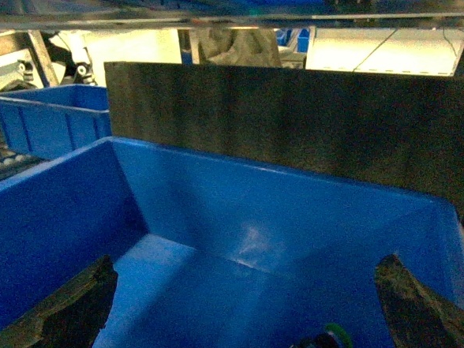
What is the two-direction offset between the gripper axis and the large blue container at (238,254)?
1.8 centimetres to the right / 24.1 centimetres down
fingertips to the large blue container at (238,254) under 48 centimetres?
Yes
